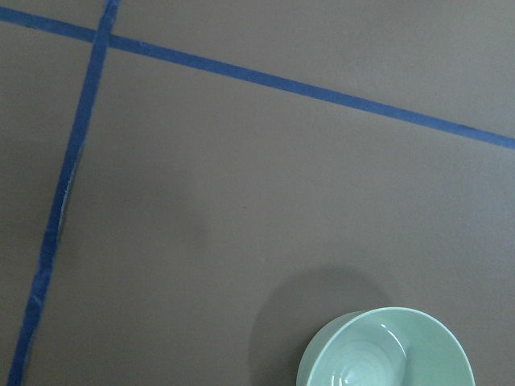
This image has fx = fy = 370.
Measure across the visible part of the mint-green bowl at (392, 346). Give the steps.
Actual size ~ 9.8 cm
Edge pixels: (308, 346), (460, 346)
Size in pixels = 460 - 308 = 152 px
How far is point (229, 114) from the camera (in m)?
0.272
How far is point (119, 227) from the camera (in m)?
0.246
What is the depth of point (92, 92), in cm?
25.3
